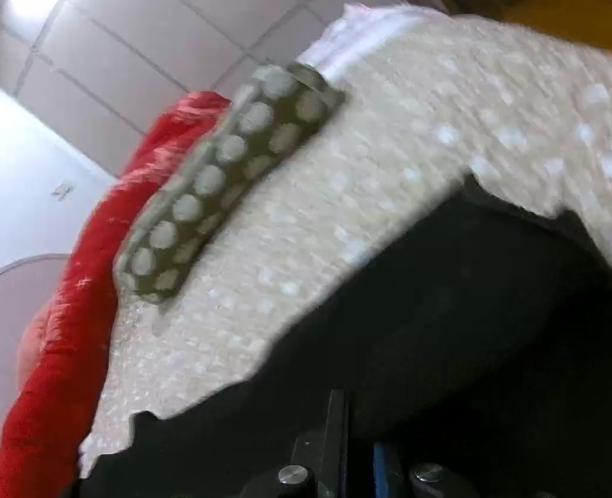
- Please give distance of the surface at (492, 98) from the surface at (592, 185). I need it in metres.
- 0.105 metres
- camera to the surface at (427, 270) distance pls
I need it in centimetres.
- 14.8 centimetres
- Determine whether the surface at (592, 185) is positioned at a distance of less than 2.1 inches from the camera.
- no
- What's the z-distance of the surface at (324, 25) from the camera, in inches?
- 69.4 inches
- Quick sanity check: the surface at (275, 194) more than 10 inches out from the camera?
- yes
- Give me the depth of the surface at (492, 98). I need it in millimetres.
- 194 millimetres
